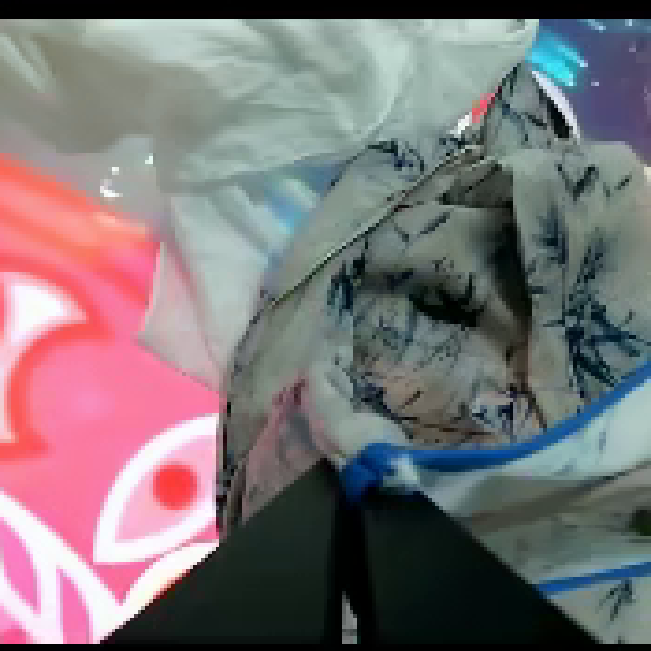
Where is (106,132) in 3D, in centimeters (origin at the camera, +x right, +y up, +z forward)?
(-11.6, 10.3, 47.6)

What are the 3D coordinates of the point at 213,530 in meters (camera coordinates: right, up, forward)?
(-0.057, -0.105, 0.458)

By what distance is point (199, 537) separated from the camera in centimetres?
45.5

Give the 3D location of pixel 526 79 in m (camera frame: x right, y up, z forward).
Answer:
(0.128, 0.157, 0.573)

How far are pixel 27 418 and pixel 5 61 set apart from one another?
0.179m

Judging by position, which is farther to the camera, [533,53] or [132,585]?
[533,53]

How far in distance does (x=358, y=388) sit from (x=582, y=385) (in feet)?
0.479

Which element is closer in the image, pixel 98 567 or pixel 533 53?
pixel 98 567

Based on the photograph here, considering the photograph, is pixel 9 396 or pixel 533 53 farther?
pixel 533 53

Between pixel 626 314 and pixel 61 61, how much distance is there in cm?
36.1

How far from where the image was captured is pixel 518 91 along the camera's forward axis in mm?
571

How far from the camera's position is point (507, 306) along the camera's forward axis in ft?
1.690

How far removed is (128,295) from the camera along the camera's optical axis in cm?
47.1

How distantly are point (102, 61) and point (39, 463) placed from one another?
199 millimetres

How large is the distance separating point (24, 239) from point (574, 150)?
31.0 centimetres

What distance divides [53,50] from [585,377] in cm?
35.2

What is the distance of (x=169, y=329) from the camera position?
0.473 m

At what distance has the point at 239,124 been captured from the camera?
0.473 meters

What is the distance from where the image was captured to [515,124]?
565mm

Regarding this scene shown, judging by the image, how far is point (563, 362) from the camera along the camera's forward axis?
0.536 metres

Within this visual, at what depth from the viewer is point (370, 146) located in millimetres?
512
